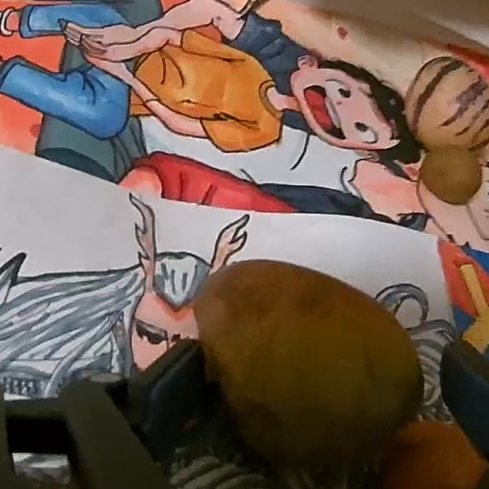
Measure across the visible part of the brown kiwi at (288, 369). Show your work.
Actual size ≈ 6.4 cm
Opposite edges: (193, 312), (397, 436)
Apparent size = sqrt((397 - 193)^2 + (436 - 312)^2) = 239 px
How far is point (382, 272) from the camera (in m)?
0.219
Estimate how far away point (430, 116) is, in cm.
27.7
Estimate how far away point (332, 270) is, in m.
0.211
